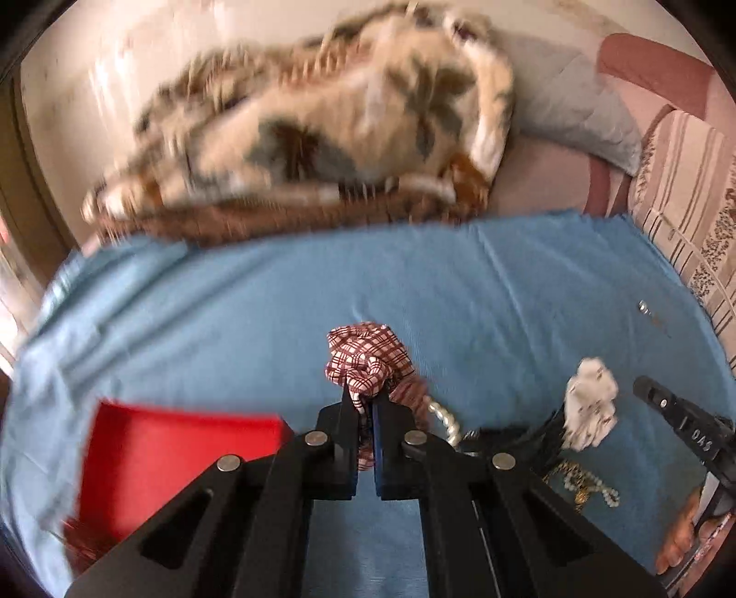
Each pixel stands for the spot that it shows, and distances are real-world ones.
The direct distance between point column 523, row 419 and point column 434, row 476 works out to 8.2 in.
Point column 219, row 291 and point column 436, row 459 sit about 14.0 in from each other.
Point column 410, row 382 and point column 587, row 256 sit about 16.7 in from each other.
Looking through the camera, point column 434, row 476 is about 2.4 in away.
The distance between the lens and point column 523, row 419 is 8.4 in.
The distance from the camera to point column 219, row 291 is 13.5 in.
